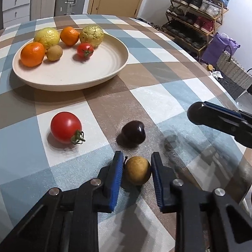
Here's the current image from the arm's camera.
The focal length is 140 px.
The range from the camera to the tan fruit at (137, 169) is 11.8 centimeters.
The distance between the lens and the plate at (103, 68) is 23.7 centimeters.
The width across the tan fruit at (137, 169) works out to 2.6 centimeters.
